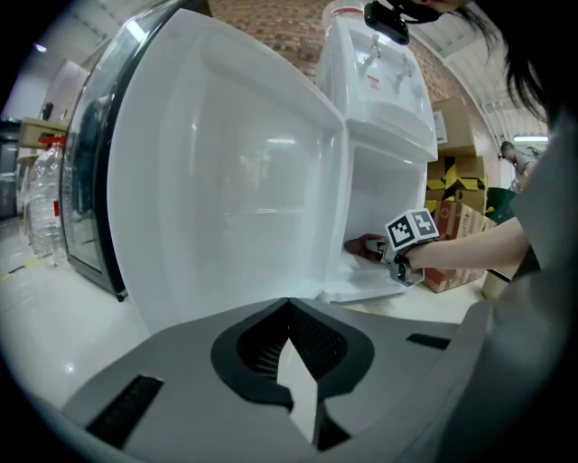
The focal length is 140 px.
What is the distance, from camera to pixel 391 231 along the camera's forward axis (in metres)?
0.259

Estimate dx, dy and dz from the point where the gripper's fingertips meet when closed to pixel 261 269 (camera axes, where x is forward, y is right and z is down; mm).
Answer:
(98, -51, 9)

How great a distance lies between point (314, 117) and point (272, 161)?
104 millimetres

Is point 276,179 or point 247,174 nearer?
point 247,174

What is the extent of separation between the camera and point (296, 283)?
0.265 meters

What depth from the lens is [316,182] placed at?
0.747 ft

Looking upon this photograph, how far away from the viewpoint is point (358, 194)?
1.448 ft

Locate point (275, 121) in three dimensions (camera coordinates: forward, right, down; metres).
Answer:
(0.157, -0.018, -0.149)

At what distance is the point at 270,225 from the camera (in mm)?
200

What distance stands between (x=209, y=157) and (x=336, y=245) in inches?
9.77

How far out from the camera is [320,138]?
0.681ft

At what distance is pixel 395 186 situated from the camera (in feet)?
1.185

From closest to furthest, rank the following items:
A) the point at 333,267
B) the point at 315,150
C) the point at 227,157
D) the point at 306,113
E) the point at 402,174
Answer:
the point at 227,157 < the point at 306,113 < the point at 315,150 < the point at 333,267 < the point at 402,174

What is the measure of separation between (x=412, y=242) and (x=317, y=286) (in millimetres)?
213

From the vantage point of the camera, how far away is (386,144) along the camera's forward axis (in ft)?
0.806

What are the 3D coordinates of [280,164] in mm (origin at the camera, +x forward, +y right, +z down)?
(184, -12, -95)

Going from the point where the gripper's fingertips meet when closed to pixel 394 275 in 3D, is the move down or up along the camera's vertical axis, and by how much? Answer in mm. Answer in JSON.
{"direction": "down", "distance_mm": 55}

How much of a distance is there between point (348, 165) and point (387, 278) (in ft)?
1.098

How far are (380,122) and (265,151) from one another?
0.788ft

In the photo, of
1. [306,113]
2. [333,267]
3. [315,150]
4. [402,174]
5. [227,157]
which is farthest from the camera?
[402,174]

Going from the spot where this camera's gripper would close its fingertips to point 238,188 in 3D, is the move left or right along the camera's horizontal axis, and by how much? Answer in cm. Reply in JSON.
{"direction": "left", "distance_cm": 6.9}

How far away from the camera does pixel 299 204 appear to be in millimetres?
220

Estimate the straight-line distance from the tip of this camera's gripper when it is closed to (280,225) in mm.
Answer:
119

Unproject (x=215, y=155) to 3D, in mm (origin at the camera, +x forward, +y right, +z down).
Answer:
(129, -81, -82)

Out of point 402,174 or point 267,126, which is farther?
point 402,174

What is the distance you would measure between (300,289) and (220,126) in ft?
0.971

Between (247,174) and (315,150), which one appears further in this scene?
(315,150)
